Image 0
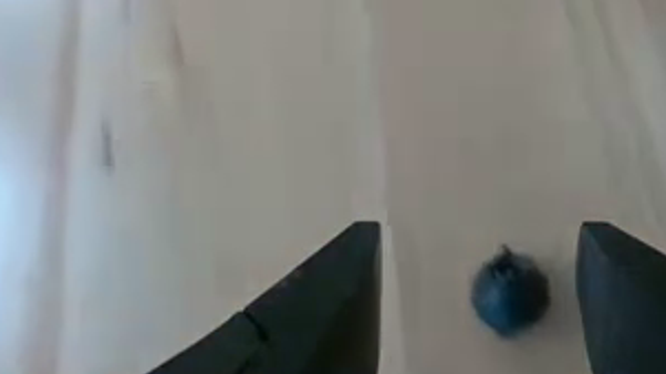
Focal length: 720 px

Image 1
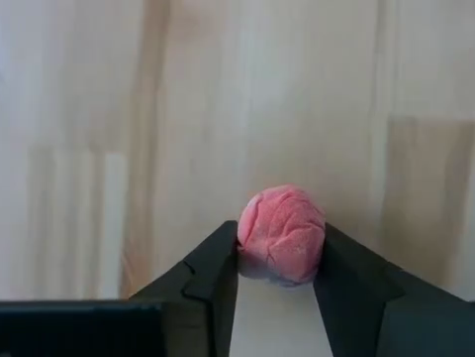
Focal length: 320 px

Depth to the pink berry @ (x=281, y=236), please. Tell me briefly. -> The depth is 86 mm.
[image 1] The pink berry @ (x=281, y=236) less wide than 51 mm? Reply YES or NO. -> YES.
